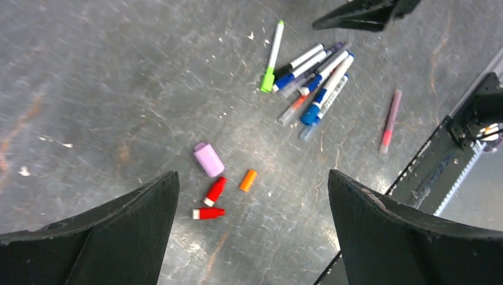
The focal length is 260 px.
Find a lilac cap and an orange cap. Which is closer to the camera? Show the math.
Lilac cap: pixel (204, 154), depth ≈ 32.1 cm
Orange cap: pixel (250, 176), depth ≈ 35.3 cm
Depths: 32.1 < 35.3
Answer: lilac cap
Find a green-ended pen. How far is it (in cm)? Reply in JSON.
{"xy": [267, 80], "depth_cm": 35.9}
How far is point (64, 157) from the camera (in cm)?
28.2
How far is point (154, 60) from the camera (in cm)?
31.6
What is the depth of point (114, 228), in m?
0.081
